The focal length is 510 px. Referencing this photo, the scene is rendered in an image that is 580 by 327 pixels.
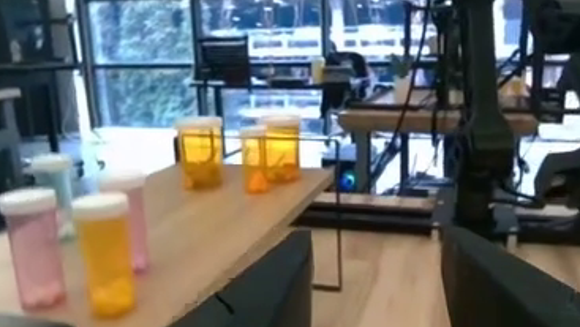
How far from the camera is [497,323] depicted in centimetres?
7.6

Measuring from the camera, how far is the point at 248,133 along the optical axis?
48.3cm

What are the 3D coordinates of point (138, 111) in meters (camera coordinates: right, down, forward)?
(-1.423, -0.493, 4.961)

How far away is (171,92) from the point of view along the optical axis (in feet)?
15.77

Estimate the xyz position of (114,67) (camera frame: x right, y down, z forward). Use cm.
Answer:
(-164.0, -90.8, 494.9)

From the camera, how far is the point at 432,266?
647mm

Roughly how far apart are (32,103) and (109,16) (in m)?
1.38

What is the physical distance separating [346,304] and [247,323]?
0.52 meters

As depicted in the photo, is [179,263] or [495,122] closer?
[179,263]

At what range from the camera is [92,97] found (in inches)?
198.91

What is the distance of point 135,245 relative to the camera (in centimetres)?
32.1

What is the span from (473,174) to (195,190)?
414 millimetres

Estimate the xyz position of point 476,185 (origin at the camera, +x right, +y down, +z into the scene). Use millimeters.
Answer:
(269, 32, 718)

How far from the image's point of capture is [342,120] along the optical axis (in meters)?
2.08

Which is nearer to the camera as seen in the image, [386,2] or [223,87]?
[386,2]

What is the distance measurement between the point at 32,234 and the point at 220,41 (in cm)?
423.9

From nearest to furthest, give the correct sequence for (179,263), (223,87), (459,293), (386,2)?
(459,293), (179,263), (386,2), (223,87)

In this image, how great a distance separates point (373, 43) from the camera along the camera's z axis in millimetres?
4150

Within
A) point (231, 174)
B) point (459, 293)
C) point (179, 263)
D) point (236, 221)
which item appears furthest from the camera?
point (231, 174)

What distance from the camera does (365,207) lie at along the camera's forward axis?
82.6cm

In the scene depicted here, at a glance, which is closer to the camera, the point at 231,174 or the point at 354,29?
the point at 231,174

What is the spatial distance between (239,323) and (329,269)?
603 mm

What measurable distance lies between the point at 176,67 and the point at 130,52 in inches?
19.25
